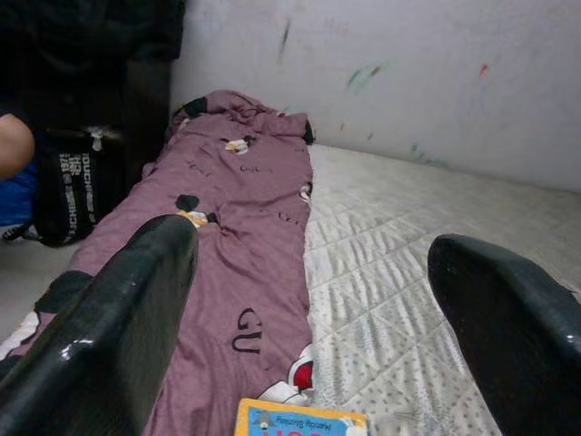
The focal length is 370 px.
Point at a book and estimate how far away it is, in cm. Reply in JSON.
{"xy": [260, 418], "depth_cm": 43.3}
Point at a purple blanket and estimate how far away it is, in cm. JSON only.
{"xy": [245, 331], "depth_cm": 52.8}
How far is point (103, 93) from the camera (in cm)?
104.6
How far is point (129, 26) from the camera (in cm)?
94.4
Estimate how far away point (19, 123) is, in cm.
80.5
